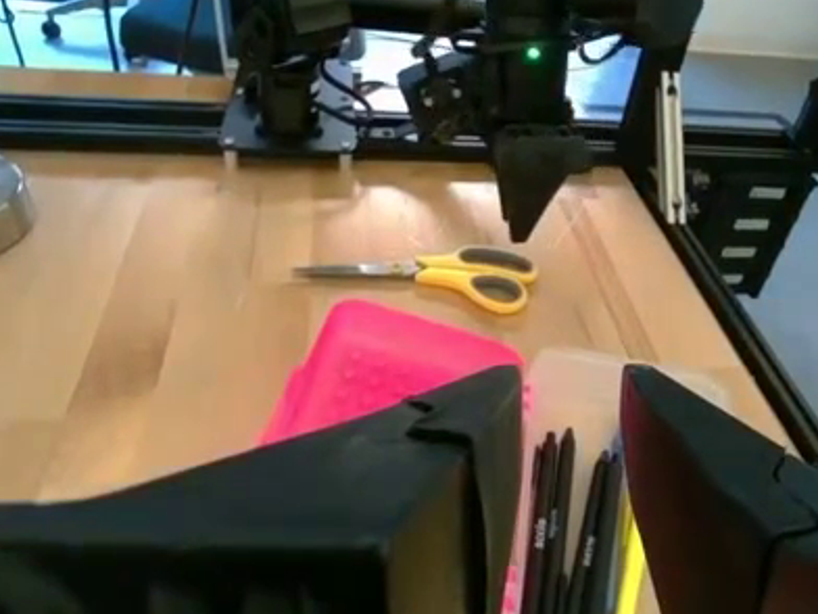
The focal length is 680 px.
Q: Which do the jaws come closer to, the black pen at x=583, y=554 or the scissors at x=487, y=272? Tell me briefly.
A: The black pen.
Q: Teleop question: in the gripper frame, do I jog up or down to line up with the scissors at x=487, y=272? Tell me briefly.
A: The gripper should go down.
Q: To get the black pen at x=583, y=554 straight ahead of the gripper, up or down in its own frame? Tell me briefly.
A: Shift down.
